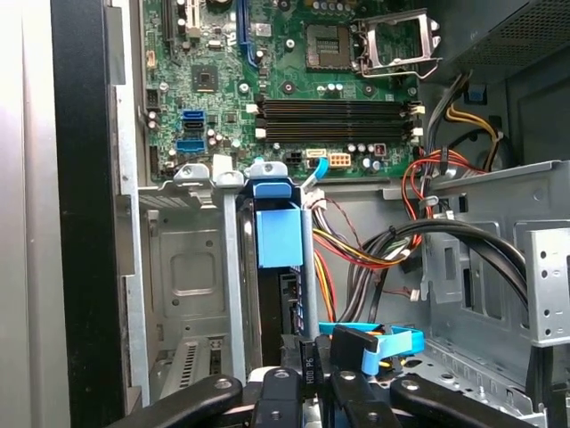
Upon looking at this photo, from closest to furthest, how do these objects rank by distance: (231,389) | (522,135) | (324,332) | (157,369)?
1. (231,389)
2. (324,332)
3. (157,369)
4. (522,135)

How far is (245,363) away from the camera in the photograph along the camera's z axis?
165 mm

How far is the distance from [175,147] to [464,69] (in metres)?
0.270

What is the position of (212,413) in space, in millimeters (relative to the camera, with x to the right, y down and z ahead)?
(-20, 55, 99)

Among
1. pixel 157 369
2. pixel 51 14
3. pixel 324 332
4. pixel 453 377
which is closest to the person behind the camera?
pixel 51 14

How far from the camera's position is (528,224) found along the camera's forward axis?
0.221 m

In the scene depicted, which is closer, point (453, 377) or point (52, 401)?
point (453, 377)

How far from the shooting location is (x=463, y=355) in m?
0.279

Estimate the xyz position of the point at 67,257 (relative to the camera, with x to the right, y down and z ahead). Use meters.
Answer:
(-0.081, 0.014, 0.130)

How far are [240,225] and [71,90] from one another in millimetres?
88

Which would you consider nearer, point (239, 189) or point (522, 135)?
point (239, 189)

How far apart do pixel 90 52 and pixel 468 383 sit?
28.0cm

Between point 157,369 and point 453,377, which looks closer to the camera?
point 453,377

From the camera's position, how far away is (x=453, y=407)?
9.6 centimetres

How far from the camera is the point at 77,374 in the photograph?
0.129 m

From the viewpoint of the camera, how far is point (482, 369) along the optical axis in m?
0.241

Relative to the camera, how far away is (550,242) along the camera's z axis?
0.184m

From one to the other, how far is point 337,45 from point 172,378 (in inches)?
11.88

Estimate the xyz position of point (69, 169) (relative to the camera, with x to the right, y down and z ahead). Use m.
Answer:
(-0.081, -0.018, 0.131)

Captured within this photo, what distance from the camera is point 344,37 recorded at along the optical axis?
321mm

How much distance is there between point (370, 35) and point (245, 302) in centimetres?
27.6

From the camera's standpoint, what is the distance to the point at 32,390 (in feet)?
0.932

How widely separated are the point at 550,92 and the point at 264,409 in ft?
1.214
